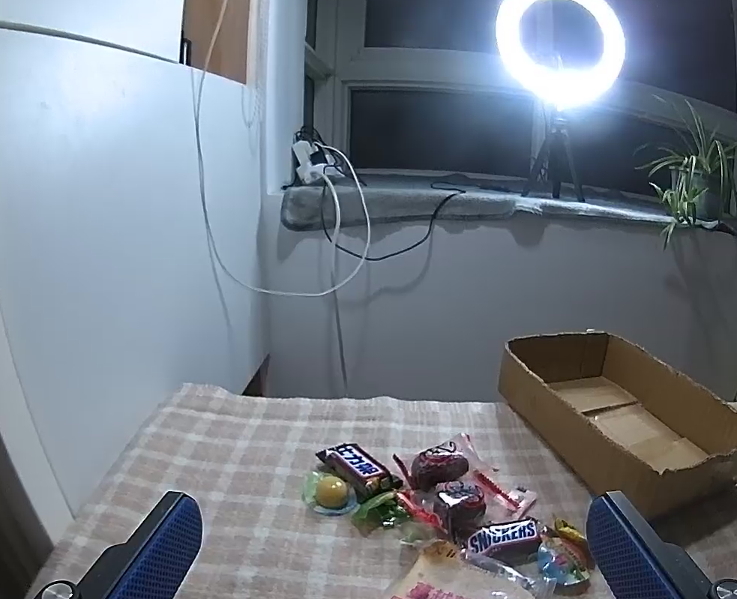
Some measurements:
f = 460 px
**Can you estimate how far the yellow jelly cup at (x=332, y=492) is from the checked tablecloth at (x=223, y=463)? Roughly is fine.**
about 11 centimetres

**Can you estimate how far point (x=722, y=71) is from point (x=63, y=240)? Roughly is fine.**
about 203 centimetres

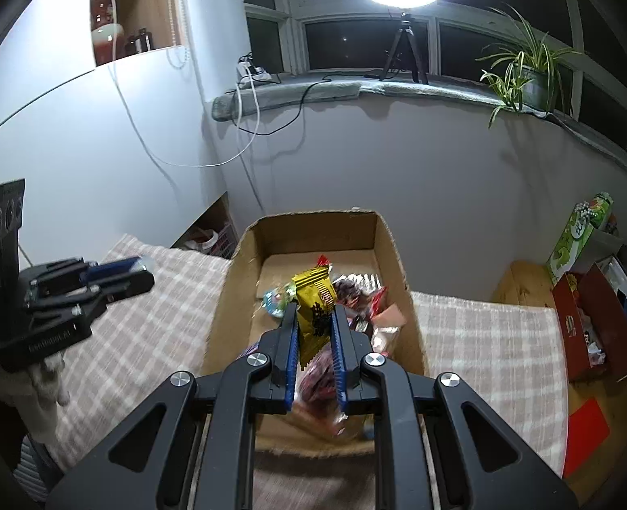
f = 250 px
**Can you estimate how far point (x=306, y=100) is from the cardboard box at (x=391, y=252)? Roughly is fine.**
about 44 centimetres

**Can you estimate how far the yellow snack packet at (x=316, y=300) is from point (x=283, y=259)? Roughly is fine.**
about 22 centimetres

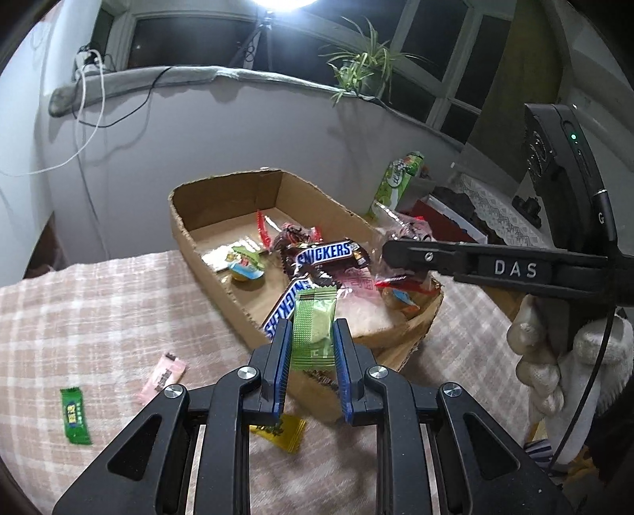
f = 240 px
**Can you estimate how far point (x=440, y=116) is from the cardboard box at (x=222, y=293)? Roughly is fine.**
about 221 centimetres

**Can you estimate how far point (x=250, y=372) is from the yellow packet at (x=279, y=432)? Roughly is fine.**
about 9 centimetres

